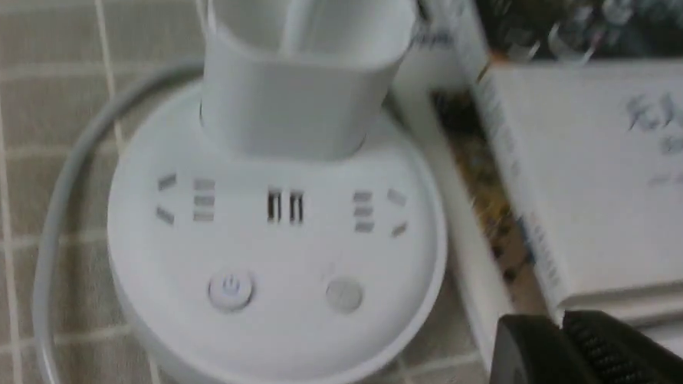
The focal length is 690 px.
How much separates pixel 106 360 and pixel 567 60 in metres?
0.24

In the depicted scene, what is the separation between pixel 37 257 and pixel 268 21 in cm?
12.3

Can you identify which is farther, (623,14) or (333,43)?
(623,14)

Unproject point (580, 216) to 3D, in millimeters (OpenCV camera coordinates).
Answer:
(97, 10, 290)

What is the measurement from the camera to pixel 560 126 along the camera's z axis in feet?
1.01

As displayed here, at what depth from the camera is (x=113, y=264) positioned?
247 millimetres

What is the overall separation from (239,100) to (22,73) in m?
0.12

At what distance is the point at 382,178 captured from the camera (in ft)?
0.93

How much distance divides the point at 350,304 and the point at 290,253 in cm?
2.9

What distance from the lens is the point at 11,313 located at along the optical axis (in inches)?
9.89

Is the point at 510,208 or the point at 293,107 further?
the point at 510,208

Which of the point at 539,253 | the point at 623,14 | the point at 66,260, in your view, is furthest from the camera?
the point at 623,14

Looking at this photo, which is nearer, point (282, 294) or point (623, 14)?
point (282, 294)

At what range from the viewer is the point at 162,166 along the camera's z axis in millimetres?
262

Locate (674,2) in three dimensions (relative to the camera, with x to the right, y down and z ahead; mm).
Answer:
(166, -95, 361)

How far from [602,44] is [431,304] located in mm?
157

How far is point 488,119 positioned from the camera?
317mm

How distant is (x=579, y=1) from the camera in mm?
344

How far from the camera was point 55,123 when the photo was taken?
292 millimetres

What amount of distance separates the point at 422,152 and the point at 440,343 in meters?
0.09

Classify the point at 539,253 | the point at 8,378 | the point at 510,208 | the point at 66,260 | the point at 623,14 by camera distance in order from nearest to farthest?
the point at 8,378, the point at 66,260, the point at 539,253, the point at 510,208, the point at 623,14

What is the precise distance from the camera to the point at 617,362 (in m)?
0.10

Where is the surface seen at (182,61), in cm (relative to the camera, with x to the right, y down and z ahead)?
(-7.3, -6.0, 31.3)
